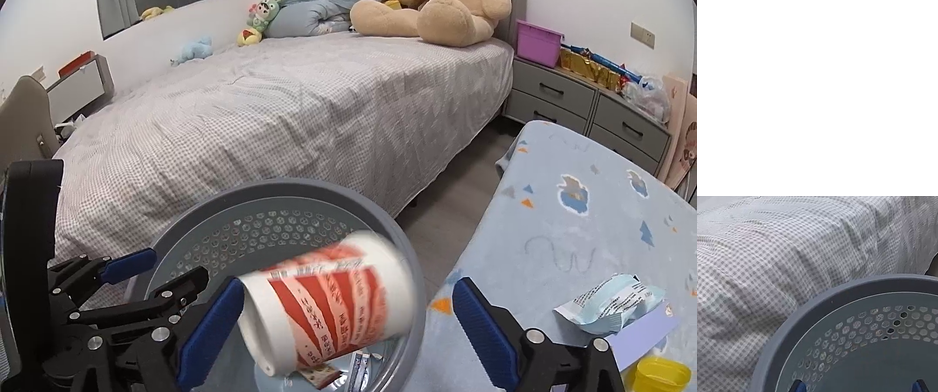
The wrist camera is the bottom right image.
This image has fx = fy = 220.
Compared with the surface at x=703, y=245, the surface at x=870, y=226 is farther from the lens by 10.1 centimeters.
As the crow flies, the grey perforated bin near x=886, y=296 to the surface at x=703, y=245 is 24.2 centimeters.
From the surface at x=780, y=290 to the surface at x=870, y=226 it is 20.8 centimeters.
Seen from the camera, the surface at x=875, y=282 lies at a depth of 21.6 centimeters.
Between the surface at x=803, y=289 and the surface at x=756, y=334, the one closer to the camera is the surface at x=756, y=334.
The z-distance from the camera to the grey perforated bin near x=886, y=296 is 22.5 centimeters.
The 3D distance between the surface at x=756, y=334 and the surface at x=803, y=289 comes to 8.2 centimeters.
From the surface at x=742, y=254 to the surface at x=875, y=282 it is 15.1 centimeters.
